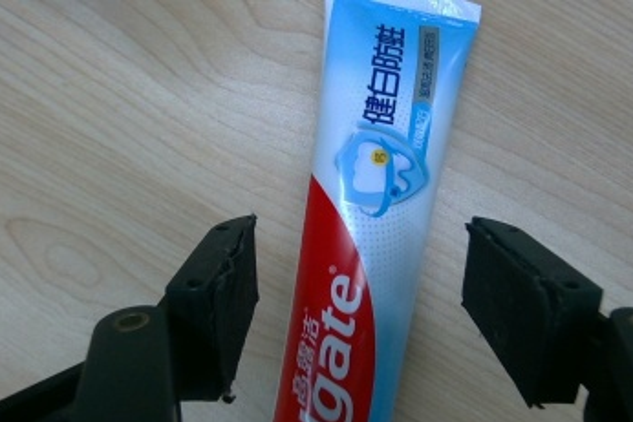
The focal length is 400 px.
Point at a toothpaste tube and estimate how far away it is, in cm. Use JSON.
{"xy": [396, 44], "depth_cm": 14.0}
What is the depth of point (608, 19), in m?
0.152
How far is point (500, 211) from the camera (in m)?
0.151
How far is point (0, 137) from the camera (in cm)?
15.9
